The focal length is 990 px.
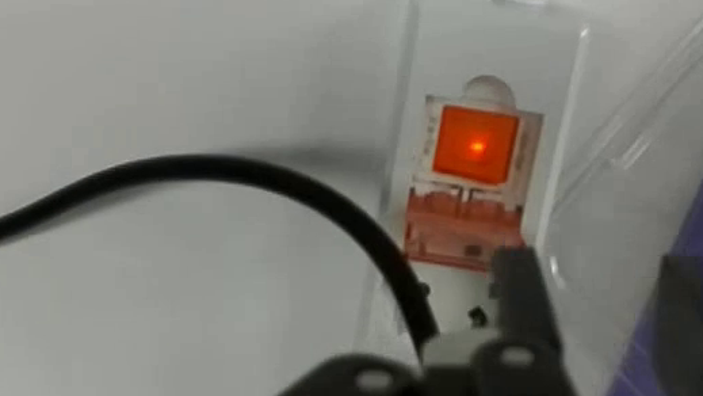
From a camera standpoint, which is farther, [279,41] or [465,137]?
[279,41]

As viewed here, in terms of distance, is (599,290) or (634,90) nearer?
(634,90)

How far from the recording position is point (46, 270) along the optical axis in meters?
0.34

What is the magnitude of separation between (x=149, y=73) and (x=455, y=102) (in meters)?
0.10

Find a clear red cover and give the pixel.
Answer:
[463, 232]

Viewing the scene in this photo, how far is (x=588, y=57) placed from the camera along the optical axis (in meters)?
0.30

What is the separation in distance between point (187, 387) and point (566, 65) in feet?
0.56

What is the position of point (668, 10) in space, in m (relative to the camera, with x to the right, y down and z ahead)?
(0.095, -0.056, 0.292)

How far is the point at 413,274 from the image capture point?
290 mm

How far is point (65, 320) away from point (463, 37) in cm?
16.8

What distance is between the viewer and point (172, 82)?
31.2 cm

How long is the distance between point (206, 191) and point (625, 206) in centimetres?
13.5

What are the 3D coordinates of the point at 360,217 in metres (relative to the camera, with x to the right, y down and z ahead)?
(0.003, 0.006, 0.300)

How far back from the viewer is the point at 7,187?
0.33 m

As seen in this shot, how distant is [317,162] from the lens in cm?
31.7

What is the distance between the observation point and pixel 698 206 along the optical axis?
0.31m

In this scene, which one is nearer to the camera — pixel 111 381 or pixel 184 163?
pixel 184 163

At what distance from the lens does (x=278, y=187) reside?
31.3 centimetres
